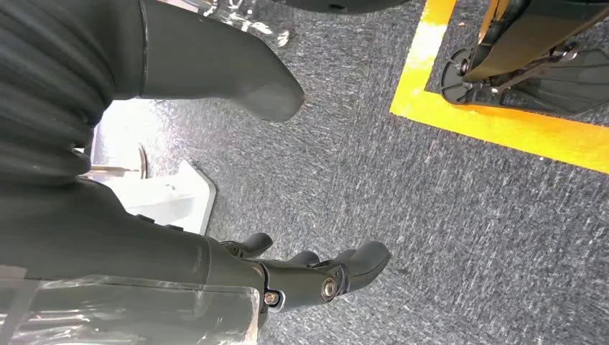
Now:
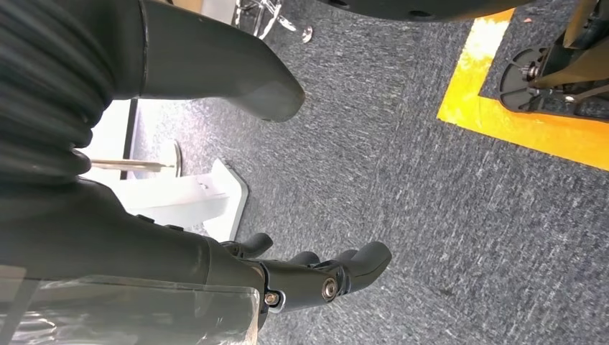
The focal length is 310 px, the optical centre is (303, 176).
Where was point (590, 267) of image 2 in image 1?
[518, 236]
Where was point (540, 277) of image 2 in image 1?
[480, 249]
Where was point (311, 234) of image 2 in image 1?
[279, 228]
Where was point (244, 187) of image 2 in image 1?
[212, 187]
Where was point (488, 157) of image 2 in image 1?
[434, 146]
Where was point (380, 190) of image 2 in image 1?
[342, 181]
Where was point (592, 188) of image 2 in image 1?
[517, 168]
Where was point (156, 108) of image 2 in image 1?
[119, 112]
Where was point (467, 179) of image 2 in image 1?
[418, 166]
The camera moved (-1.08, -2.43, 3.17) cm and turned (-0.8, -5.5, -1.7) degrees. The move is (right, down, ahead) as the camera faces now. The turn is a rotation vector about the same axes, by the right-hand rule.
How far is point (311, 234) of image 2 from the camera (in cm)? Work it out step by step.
Match in image 1: (279, 228)
Lens distortion: small
Without the rotation = (279, 228) rotated by (0.8, 5.5, 1.7) degrees = (307, 223)
Parallax in y = 223 - 234 = -11 px
Pixels from centre = 223 - 176 = 47 px
Depth = (focal length × move down - pixels from centre × move ahead) / parallax = (310 × (-2.43) - 47 × 3.17) / (-11) = (-753.3 - 148.99) / (-11) = -902.29 / (-11) = 82.0 cm
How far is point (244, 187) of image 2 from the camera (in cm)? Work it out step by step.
Match in image 1: (212, 187)
Lens distortion: small
Without the rotation = (212, 187) rotated by (0.8, 5.5, 1.7) degrees = (243, 180)
Parallax in y = 180 - 187 = -7 px, too small to triangulate
Estimated depth ≈ 107.5 cm
